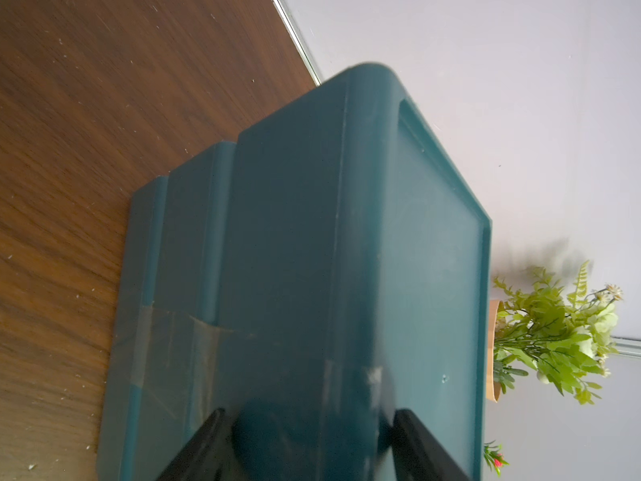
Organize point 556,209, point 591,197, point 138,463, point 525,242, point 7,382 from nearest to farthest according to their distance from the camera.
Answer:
point 138,463
point 7,382
point 591,197
point 556,209
point 525,242

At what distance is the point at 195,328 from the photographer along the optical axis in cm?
11.5

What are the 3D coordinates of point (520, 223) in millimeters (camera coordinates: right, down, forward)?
(352, -26, 496)

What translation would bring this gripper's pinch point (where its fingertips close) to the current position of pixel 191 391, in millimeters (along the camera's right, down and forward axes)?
(-51, 3, 18)

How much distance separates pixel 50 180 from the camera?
0.603ft

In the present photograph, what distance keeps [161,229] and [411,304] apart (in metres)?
0.148

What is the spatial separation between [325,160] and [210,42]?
28.7cm

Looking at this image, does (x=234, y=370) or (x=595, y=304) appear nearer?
(x=234, y=370)

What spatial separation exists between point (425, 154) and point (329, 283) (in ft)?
0.276

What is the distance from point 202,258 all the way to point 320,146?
2.80 inches

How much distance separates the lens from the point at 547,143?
0.387 m

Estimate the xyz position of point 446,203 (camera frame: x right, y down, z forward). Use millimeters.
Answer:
(67, -18, 149)

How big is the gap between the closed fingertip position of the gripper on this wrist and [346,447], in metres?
0.030

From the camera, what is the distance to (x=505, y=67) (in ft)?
1.123

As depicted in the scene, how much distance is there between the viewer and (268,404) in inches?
3.10

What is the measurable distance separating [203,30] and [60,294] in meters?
0.263

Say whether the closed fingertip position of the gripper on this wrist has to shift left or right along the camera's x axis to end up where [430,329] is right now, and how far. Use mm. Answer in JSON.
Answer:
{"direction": "right", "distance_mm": 55}

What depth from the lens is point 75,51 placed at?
0.201 m

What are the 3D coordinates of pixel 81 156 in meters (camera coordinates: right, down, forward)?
(-0.179, -0.058, 0.199)

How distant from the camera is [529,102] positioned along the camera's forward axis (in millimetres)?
359

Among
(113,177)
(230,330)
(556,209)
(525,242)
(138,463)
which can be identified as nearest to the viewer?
(230,330)

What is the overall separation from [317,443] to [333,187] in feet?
0.214

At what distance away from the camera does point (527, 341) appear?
50.2 cm

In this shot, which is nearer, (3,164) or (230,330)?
(230,330)

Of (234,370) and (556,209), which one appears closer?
(234,370)

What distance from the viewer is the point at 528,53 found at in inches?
12.81

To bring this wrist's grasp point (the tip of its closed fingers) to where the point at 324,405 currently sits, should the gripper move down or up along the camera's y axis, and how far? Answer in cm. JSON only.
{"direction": "up", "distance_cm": 1.7}
